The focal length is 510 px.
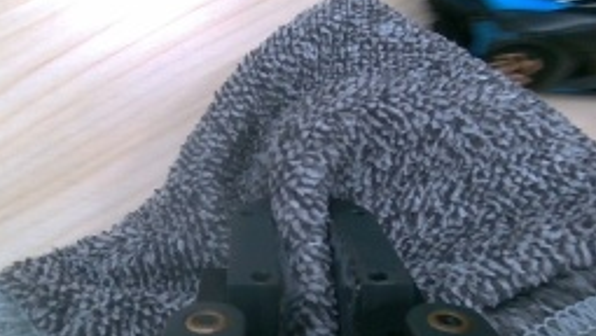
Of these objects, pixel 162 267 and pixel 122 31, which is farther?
pixel 122 31

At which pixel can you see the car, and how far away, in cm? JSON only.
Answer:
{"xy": [592, 10], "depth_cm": 15.9}

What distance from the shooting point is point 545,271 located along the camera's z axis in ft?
0.27

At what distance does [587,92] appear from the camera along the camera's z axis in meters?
0.17

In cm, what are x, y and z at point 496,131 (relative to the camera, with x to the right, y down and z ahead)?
(3.5, -0.6, 9.4)

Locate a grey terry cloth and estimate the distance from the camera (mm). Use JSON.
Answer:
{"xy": [407, 150], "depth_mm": 95}

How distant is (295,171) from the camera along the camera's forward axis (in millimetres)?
93

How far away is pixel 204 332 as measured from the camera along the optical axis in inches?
2.48

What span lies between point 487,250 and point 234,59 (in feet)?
0.38

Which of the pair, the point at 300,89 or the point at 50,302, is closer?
the point at 50,302

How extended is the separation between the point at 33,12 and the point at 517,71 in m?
0.17

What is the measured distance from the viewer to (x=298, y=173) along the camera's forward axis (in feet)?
0.30

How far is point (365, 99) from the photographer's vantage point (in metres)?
0.10

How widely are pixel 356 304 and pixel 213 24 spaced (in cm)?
13.9

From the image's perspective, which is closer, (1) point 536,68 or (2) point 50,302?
(2) point 50,302

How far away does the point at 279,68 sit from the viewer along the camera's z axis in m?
0.12

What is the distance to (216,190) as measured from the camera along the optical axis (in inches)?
4.12

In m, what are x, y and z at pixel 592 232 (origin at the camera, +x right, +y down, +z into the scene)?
(0.047, 0.010, 0.084)
